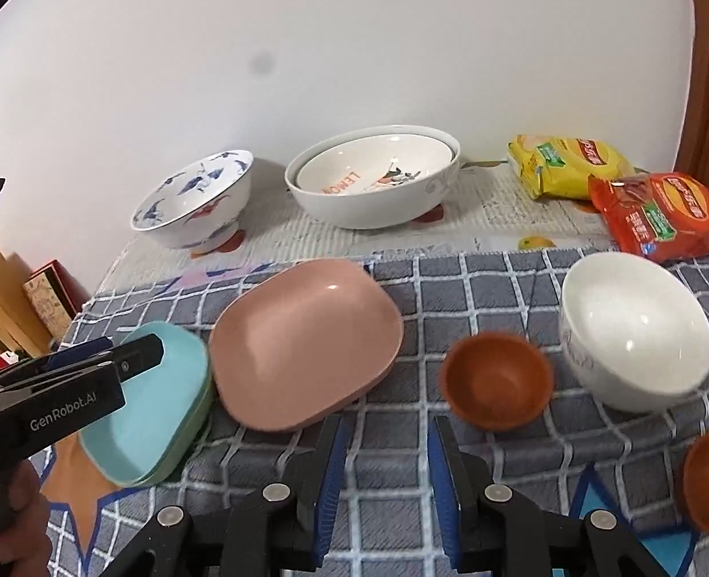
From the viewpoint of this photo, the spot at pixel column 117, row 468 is 211 mm away.
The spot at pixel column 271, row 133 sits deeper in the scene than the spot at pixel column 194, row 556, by 409 mm.
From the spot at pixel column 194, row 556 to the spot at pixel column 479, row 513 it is 67 mm.
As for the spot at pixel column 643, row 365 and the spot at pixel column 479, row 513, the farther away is the spot at pixel column 643, row 365.
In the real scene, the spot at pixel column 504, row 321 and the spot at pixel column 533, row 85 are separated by 360 mm, point to point.
